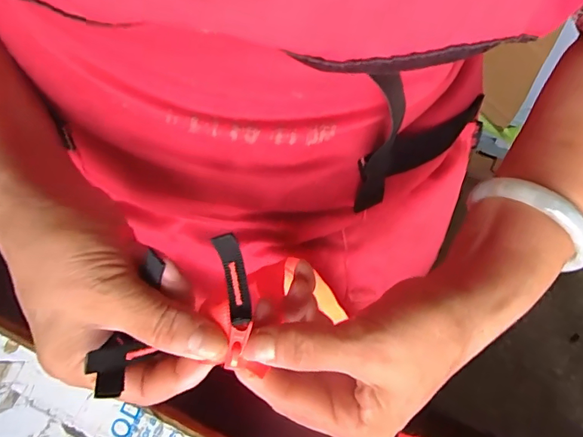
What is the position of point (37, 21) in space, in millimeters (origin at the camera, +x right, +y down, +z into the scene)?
(-130, -101, 228)

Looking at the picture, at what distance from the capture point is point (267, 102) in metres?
0.24

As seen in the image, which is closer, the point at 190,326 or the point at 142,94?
the point at 190,326

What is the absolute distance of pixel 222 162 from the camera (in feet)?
0.86

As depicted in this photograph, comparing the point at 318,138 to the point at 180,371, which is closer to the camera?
the point at 180,371

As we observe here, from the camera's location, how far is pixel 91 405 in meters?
0.30

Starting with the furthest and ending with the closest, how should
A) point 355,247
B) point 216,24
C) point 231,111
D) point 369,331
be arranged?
point 355,247, point 231,111, point 369,331, point 216,24

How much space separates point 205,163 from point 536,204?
0.601 feet

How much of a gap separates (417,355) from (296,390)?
6.2cm

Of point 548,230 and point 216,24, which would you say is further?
point 548,230

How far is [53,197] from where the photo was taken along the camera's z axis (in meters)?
0.21

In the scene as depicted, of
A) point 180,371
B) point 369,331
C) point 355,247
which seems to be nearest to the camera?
point 369,331

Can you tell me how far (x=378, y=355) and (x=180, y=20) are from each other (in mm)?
151

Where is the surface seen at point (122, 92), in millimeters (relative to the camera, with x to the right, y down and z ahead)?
(-90, -68, 237)

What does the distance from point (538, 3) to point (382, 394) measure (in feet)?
0.57

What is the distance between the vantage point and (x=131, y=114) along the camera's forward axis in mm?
247

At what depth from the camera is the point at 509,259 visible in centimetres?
22.1

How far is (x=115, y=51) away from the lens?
0.723 feet

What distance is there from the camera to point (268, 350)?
0.21 metres

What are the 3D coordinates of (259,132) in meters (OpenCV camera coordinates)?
(-0.018, -0.048, 0.249)

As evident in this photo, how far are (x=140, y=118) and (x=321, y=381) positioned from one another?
0.17 metres

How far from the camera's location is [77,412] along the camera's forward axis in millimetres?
296

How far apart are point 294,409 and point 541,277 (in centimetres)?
13.8
